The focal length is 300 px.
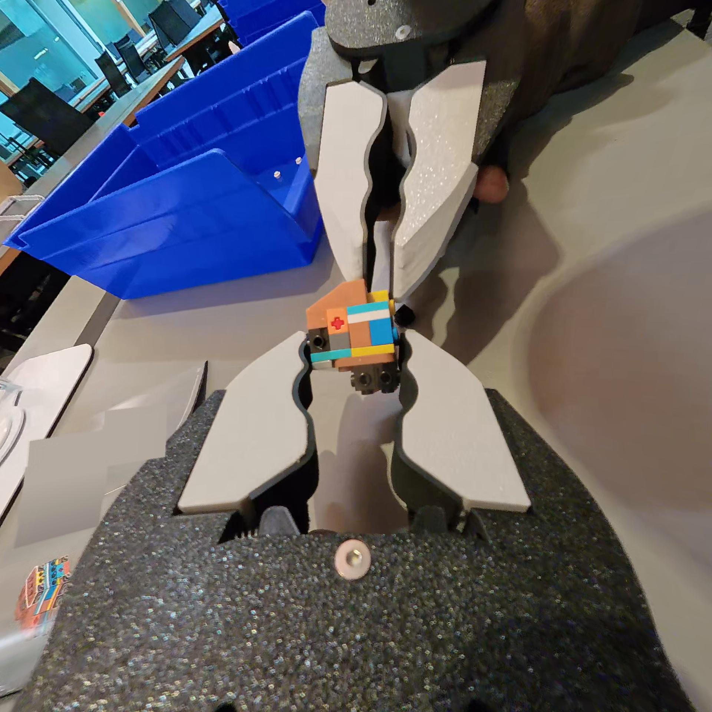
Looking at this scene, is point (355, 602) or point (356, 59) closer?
point (355, 602)

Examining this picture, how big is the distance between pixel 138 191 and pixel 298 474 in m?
0.232

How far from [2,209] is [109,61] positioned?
405.2cm

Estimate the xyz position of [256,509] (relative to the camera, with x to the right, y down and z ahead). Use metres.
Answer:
(-0.021, 0.033, 0.064)

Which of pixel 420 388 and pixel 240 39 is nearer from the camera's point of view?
pixel 420 388

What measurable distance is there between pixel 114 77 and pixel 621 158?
592.3 cm

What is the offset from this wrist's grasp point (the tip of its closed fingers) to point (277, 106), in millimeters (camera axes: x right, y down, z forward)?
(-83, -257, 175)

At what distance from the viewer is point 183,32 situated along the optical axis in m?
3.419

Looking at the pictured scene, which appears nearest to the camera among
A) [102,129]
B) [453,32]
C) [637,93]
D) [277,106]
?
[453,32]

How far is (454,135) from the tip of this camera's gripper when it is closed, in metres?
0.088

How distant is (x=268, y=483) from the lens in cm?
6.6

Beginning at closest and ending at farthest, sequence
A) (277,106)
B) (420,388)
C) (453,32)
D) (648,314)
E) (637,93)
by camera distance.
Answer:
(420,388)
(453,32)
(648,314)
(637,93)
(277,106)

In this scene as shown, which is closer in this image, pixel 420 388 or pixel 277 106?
pixel 420 388

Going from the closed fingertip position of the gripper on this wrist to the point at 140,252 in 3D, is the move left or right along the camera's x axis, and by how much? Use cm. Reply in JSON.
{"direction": "left", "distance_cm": 19.1}

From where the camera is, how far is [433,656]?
40 millimetres

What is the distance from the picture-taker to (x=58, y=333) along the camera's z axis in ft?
1.278

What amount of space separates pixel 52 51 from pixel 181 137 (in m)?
7.362

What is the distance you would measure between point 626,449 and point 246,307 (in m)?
0.260

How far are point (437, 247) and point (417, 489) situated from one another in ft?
0.287

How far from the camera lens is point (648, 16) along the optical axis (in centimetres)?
21.5

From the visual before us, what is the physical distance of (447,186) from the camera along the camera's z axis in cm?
11.0

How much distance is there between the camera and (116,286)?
1.082ft

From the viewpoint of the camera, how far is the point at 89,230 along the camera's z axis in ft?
0.806

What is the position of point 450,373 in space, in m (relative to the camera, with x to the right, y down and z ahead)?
(0.031, 0.006, 0.099)

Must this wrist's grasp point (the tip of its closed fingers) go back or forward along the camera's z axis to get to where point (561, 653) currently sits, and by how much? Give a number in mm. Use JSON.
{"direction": "back", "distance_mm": 104}

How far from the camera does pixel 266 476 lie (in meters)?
0.067

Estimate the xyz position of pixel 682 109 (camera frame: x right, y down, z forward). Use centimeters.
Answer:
(20.2, -15.3, 18.5)
